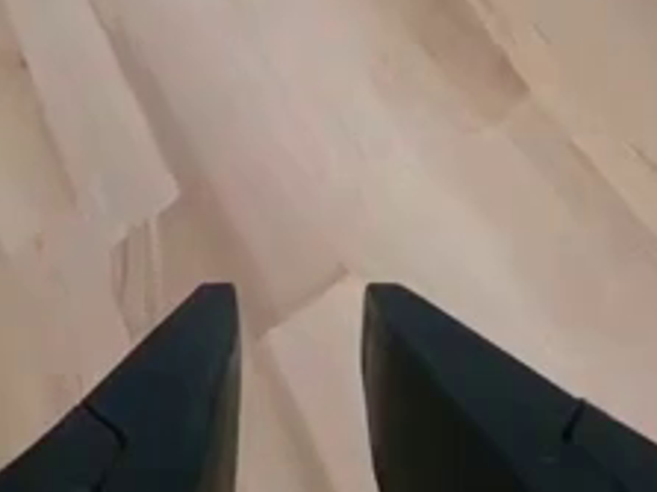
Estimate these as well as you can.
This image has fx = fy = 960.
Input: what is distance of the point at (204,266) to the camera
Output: 0.398 m.
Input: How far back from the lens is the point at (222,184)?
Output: 0.411 m.
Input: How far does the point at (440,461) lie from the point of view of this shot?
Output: 0.086 m.
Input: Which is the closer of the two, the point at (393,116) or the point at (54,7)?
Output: The point at (393,116).
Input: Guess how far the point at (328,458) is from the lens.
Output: 0.346 m.
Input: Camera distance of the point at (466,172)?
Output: 0.365 m.
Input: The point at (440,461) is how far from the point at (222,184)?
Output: 0.332 m.
